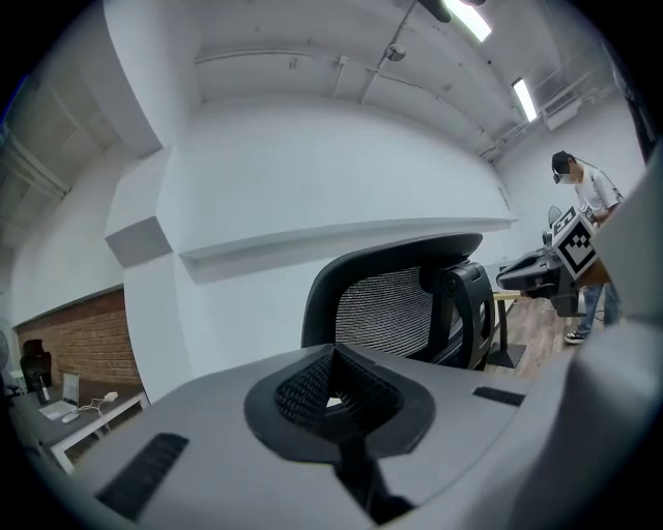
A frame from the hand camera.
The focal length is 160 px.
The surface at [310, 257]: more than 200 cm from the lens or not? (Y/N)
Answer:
N
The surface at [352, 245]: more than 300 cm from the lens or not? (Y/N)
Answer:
N
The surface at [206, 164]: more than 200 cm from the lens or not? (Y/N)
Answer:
N
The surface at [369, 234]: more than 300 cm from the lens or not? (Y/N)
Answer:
N
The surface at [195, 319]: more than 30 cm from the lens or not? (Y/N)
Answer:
Y
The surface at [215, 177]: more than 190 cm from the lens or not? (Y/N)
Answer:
N
